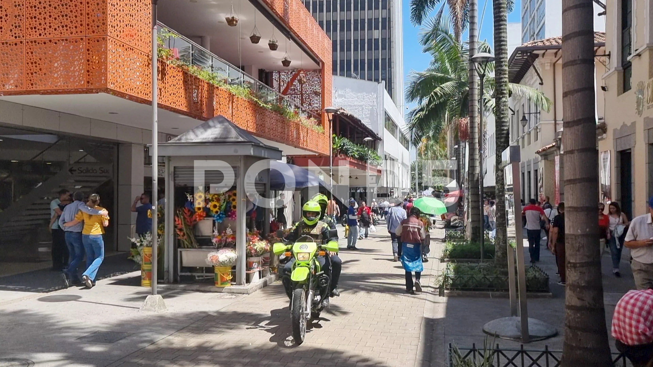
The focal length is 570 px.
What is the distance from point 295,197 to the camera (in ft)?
77.8

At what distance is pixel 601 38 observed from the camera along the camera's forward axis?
2361 cm

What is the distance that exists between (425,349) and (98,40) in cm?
692

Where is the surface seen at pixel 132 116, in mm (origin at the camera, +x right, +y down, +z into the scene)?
(-4325, -1487, 12734)

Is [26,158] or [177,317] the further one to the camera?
[26,158]

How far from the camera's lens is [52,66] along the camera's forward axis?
9328mm

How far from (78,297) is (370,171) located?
29.2 metres

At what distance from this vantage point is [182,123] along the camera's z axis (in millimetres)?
13953

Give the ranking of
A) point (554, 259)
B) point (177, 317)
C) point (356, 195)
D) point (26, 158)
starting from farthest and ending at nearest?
point (356, 195) → point (554, 259) → point (26, 158) → point (177, 317)

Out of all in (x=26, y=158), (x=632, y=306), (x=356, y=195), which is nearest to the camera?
(x=632, y=306)

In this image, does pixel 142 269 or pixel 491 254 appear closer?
pixel 142 269

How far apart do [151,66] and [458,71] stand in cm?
1690

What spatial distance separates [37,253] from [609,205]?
1303cm

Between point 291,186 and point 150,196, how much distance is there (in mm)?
4204

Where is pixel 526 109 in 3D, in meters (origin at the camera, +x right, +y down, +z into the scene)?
(11.37, -4.22, 32.38)

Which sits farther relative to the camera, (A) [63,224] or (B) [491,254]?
(B) [491,254]

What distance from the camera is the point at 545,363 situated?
538 centimetres

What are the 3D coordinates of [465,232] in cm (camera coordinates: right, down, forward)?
(516, 183, 2122)

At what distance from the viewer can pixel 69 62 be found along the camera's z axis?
9.27 metres

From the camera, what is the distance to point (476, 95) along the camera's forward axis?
16.6m

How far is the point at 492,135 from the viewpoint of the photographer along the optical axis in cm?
5522

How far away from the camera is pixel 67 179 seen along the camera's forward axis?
14.1 metres

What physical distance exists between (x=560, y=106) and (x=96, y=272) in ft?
74.4
